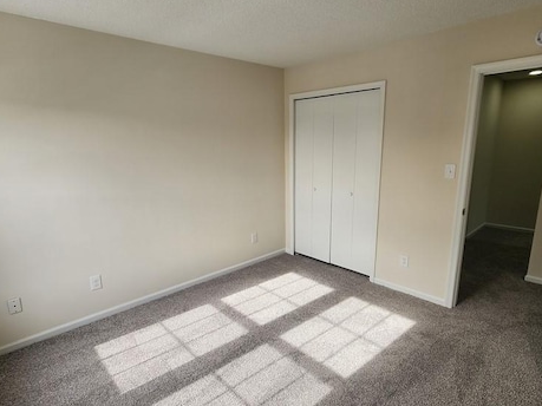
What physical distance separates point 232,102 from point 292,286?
6.61 ft

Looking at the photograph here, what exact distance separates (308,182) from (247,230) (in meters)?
0.94

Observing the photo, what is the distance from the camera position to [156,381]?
193cm

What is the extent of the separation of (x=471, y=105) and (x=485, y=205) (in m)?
3.56

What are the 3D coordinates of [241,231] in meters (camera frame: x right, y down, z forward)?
(-0.34, 0.34, 3.59)

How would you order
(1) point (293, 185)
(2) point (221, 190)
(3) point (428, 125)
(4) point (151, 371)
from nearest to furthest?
(4) point (151, 371), (3) point (428, 125), (2) point (221, 190), (1) point (293, 185)

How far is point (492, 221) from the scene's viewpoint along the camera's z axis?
517 centimetres

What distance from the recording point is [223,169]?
10.8 ft

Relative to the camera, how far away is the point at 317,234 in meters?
3.79

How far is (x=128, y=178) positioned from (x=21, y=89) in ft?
2.92

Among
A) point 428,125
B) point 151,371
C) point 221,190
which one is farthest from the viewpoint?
point 221,190

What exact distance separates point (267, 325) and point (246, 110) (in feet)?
7.24

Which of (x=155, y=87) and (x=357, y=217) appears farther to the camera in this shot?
(x=357, y=217)

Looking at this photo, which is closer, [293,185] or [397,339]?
[397,339]

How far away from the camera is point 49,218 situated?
231cm

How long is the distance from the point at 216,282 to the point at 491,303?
2.63 metres

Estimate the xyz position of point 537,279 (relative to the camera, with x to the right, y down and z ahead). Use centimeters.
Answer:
(275, 79, 311)

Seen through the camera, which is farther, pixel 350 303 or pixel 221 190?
pixel 221 190

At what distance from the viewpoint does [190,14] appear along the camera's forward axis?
2113mm

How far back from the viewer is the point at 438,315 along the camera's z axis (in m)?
2.56

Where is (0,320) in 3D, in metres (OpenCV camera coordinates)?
(-1.89, 0.83, 2.20)

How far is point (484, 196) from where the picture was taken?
5.03 metres

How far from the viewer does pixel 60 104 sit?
2.27 metres
